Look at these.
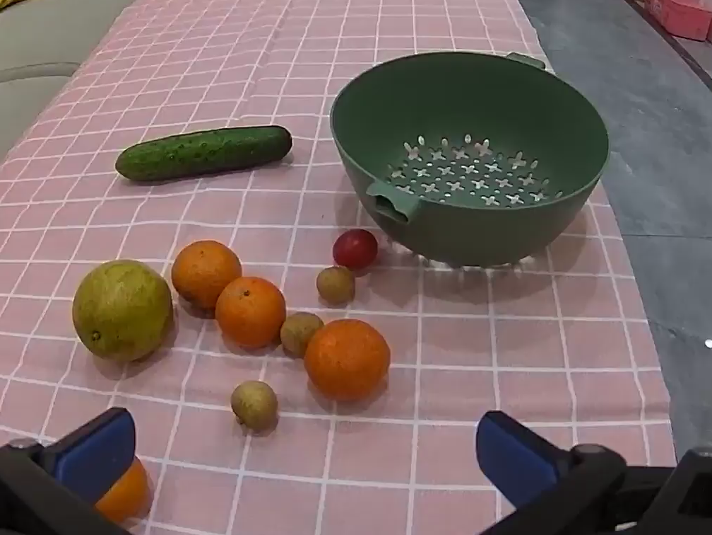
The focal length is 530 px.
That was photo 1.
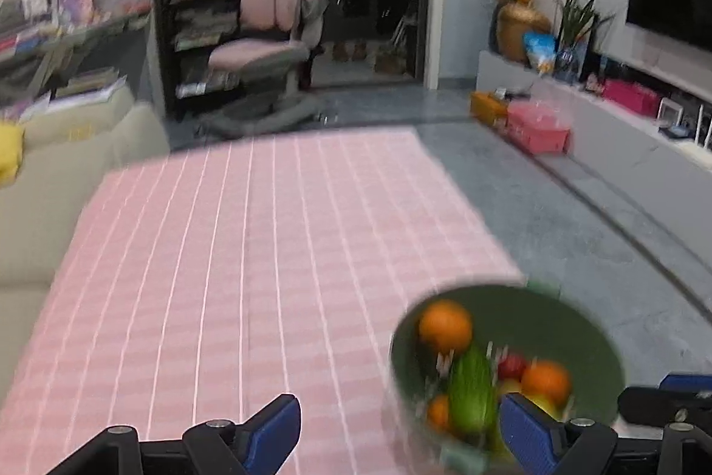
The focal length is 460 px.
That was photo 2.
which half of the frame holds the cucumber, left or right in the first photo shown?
left

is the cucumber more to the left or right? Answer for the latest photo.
right

